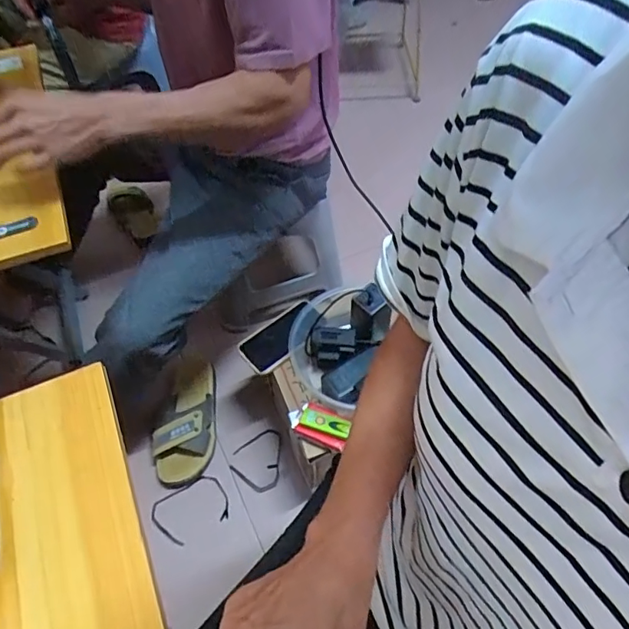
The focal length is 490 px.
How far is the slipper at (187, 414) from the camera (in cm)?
94.4
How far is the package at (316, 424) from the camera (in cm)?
76.5
